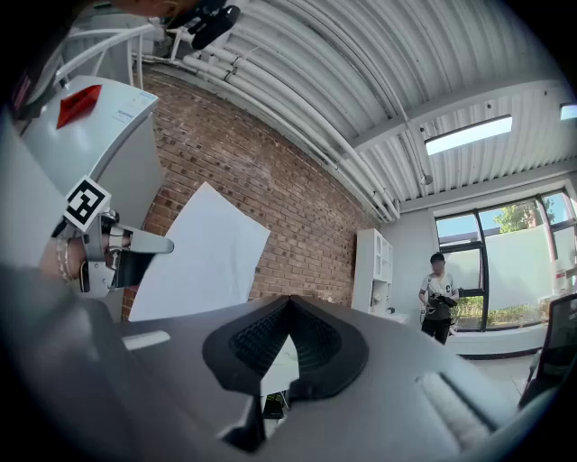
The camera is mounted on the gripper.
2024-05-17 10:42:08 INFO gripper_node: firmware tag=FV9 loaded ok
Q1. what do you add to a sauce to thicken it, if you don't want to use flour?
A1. A cornstarch slurry

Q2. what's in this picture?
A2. A fisheye view past a dark gripper in a bright room, with a second gripper holding a white sheet and a person standing near the windows.

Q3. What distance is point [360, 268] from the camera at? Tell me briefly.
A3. About 1.61 meters from the camera.

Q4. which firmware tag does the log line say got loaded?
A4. The firmware tag is FV9.

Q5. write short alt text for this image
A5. Fisheye view of two grippers and a white sheet in a brick-walled room.

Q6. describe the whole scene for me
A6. It's a wide fisheye shot of an indoor workspace with a brick wall, a white corrugated ceiling and large windows on the right. A dark gripper is in the foreground, and on the left another gripper with a black-and-white square marker is by a large white sheet. Someone in a light top and dark trousers stands in the background near a white shelf unit.

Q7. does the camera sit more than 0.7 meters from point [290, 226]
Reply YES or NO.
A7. YES

